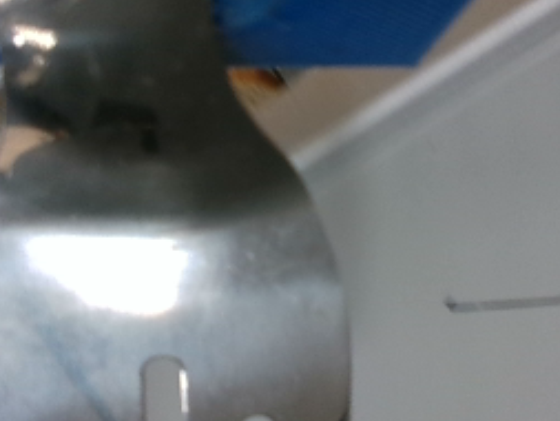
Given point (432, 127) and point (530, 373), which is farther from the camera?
point (530, 373)

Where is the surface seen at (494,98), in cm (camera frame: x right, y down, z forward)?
(5.1, -2.6, 15.9)

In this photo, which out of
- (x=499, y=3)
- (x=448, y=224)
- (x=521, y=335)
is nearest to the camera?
(x=499, y=3)

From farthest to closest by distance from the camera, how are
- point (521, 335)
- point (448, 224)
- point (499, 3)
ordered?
point (521, 335), point (448, 224), point (499, 3)

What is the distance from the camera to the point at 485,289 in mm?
192

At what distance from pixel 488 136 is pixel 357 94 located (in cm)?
3.4

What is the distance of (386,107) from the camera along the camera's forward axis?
0.157 metres

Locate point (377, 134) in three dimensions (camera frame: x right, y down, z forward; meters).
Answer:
(0.023, -0.018, 0.159)

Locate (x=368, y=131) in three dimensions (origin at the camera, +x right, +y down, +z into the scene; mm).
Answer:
(21, -19, 158)

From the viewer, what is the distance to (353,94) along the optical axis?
0.160 metres

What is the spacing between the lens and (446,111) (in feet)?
0.520

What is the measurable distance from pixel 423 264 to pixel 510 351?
5.1 centimetres

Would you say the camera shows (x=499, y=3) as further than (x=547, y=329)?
No

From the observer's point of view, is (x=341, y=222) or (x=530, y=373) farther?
(x=530, y=373)

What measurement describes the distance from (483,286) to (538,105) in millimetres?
55

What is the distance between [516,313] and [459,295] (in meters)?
0.022

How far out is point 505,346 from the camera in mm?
207

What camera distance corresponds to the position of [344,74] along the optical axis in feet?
0.539

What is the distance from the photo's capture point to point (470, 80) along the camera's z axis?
0.511ft

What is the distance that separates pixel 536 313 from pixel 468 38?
3.60 inches

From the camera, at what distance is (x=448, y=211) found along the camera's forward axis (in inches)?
6.85

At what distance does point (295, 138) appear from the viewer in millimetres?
161

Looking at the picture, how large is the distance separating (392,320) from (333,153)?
0.057 metres
